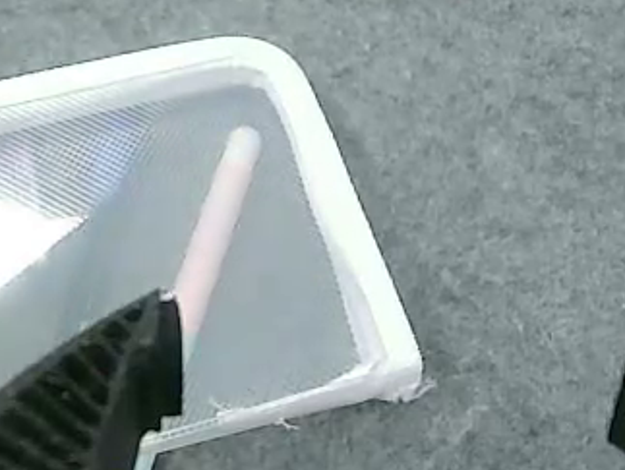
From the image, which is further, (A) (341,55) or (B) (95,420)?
(A) (341,55)

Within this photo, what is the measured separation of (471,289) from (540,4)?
0.378 feet

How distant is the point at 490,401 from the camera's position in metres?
0.286

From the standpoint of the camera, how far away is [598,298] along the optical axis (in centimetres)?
30.2

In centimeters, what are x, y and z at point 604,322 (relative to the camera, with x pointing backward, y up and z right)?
(-30.0, -2.8, 9.5)

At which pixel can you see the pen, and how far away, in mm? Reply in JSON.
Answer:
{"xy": [215, 213], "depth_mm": 282}

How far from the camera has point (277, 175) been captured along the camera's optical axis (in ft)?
0.944

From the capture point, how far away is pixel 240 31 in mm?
313

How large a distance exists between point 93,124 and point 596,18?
19.2 cm

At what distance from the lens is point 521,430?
0.285 metres

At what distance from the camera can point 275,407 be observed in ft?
0.844

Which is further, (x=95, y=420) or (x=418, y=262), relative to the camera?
(x=418, y=262)

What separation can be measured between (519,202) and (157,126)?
0.415ft

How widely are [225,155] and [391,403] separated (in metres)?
0.096

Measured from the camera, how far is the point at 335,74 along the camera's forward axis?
31.3 centimetres

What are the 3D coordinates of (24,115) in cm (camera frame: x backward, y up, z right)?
(-25.8, 3.6, -8.7)

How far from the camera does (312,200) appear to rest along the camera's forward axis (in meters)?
0.278

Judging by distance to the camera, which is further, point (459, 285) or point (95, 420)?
point (459, 285)
